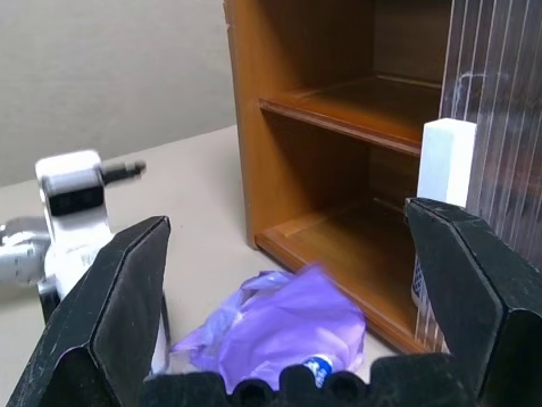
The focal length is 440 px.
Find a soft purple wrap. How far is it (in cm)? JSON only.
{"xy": [284, 318], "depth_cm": 28.2}
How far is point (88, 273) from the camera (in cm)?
8.2
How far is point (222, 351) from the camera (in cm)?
26.9
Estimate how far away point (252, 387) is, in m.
0.06
